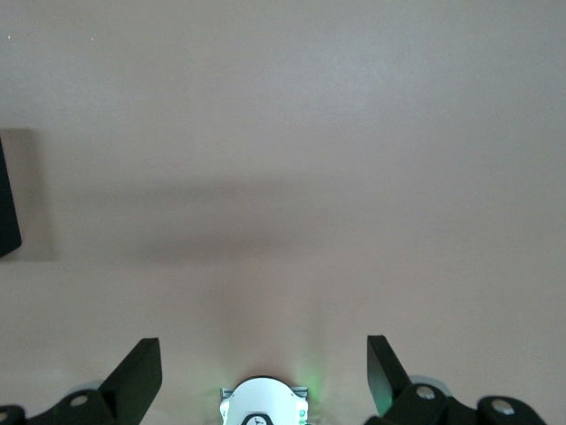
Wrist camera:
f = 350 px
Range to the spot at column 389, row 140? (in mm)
Roughly 598 millimetres.
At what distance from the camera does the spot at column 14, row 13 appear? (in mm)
The camera is 573 millimetres from the spot at column 14, row 13.
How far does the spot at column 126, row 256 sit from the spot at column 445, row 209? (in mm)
Close to 601 millimetres.
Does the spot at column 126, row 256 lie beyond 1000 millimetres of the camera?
no
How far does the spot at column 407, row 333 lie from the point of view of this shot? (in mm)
689 millimetres or so.
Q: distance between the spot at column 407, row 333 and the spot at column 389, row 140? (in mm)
About 379 millimetres apart.
